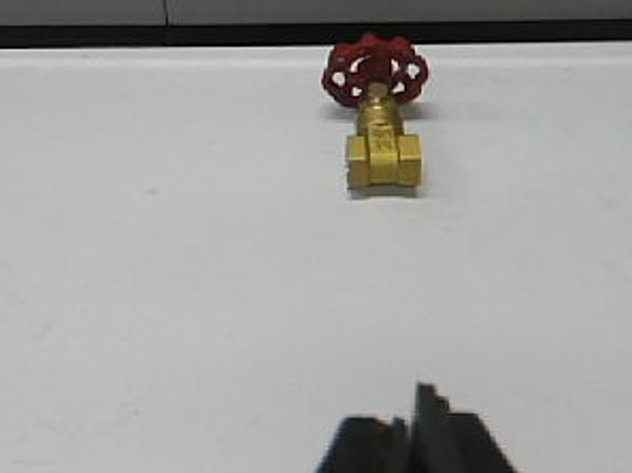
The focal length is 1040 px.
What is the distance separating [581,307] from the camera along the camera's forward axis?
42.9cm

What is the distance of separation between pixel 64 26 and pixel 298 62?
12.6 cm

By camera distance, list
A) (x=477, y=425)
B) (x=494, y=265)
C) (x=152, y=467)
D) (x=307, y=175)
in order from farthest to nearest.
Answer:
(x=307, y=175) → (x=494, y=265) → (x=152, y=467) → (x=477, y=425)

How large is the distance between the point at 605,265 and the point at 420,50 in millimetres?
180

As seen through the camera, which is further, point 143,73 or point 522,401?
point 143,73

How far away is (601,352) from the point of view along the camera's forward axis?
412 mm

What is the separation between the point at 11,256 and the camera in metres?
0.458

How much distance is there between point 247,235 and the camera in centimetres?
46.5

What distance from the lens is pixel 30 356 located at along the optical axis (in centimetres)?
41.8

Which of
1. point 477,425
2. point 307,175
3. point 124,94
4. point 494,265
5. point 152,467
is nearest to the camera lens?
point 477,425

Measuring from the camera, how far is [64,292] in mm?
442

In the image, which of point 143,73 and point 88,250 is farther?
point 143,73

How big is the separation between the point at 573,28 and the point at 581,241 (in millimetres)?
170

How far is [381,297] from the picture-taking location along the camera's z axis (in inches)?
17.20

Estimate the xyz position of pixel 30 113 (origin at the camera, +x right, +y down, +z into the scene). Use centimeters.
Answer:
(-13.9, -6.0, 52.9)

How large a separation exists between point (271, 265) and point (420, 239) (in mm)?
67

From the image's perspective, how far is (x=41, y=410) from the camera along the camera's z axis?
399 mm

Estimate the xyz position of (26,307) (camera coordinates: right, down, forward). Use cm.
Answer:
(-11.7, 2.9, 43.7)

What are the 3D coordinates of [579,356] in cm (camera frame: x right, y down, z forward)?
(10.6, 4.8, 41.1)

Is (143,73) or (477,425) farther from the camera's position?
(143,73)

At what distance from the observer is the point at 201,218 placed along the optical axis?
0.473 m

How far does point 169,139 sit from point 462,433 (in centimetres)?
41.3

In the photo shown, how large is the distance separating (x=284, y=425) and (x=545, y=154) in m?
0.199
